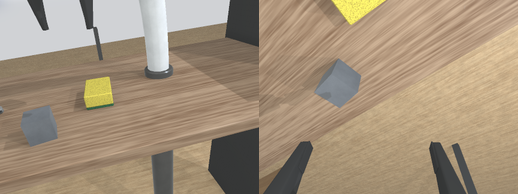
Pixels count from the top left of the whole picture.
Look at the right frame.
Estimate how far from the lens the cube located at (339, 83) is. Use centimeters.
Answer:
27.3 centimeters
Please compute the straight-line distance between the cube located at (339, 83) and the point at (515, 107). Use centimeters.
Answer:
191.0 centimeters
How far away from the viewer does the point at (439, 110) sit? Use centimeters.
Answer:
166.2 centimeters
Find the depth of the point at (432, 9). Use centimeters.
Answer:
25.1 centimeters
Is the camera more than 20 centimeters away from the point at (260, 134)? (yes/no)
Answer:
Yes
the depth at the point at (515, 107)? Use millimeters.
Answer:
1647 millimeters
